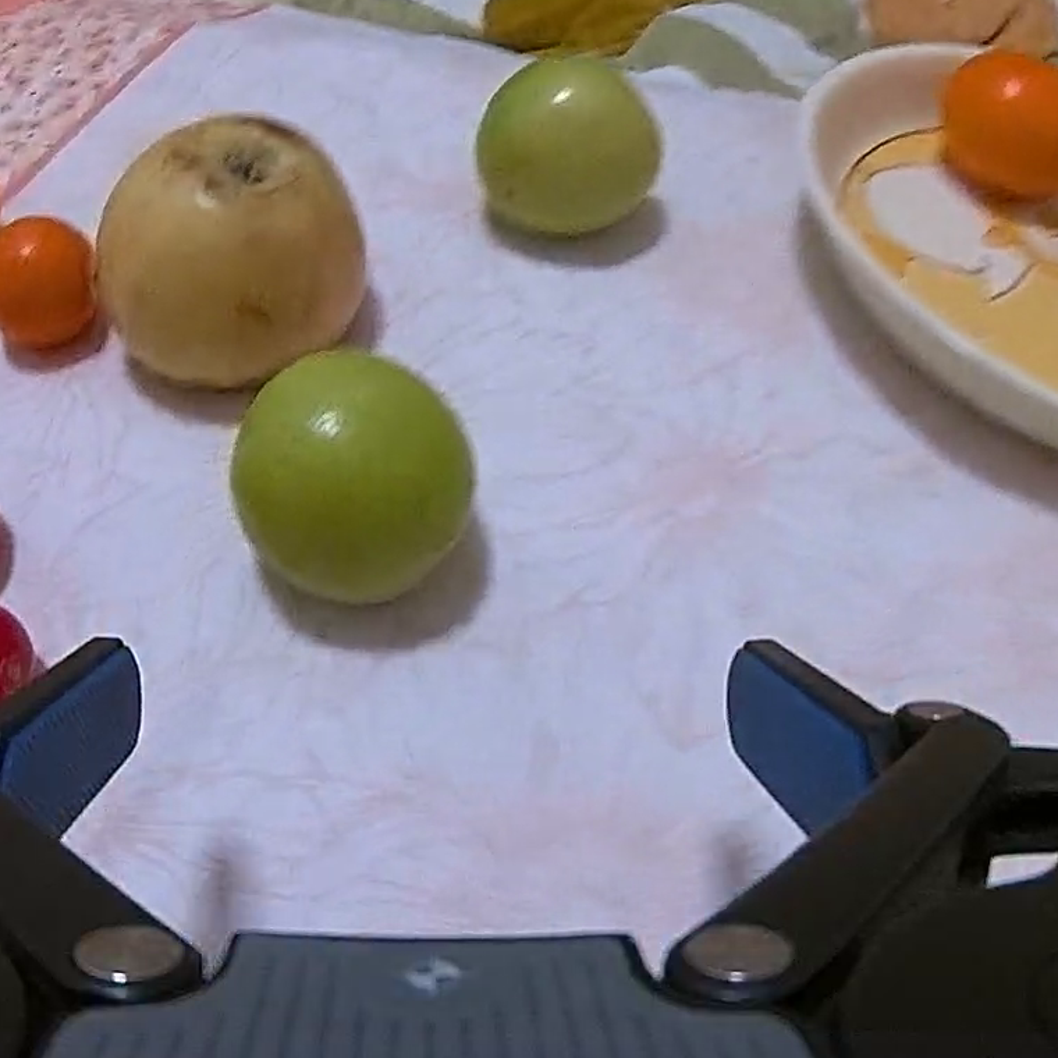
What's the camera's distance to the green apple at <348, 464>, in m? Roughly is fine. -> 0.20 m
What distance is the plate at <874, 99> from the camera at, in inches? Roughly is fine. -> 13 in
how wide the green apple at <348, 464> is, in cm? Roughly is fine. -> 5 cm
